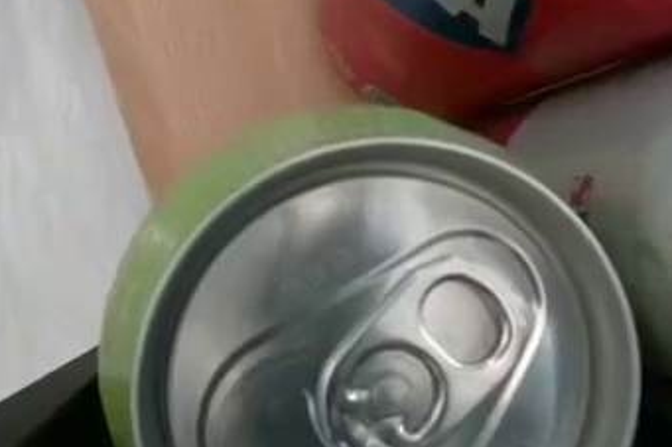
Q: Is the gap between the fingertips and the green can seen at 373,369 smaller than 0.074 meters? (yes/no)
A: Yes.
